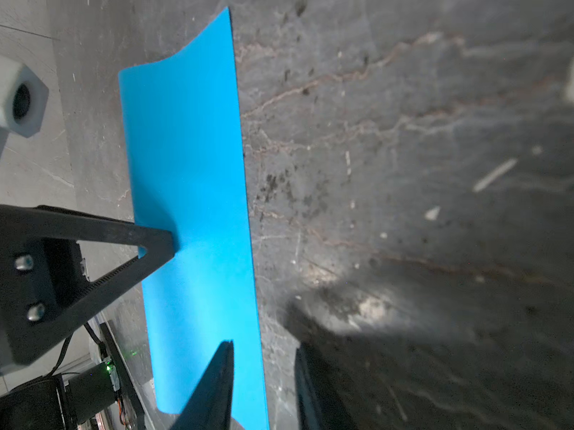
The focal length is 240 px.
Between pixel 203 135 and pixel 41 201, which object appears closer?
pixel 203 135

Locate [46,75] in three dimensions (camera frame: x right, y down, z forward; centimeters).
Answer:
(-45.3, -24.8, 41.4)

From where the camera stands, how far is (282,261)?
9.7 centimetres

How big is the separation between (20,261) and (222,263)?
84mm

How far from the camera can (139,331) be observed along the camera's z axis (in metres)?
0.266

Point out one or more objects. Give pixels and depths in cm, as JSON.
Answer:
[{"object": "sheet", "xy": [188, 148], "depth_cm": 12.2}]

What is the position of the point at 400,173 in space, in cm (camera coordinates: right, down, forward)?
(2.9, -1.0, 6.5)

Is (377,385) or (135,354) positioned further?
(135,354)

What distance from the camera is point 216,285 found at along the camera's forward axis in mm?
126

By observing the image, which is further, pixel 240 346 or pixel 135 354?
pixel 135 354

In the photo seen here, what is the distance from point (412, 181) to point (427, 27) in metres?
0.032

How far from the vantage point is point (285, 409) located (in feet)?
0.364

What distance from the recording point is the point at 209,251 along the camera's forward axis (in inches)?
4.91

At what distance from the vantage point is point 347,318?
82 mm

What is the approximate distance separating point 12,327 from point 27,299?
0.035ft

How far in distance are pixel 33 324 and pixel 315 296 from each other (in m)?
0.119

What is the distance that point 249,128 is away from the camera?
0.319 feet

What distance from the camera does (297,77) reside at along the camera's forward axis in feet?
0.260
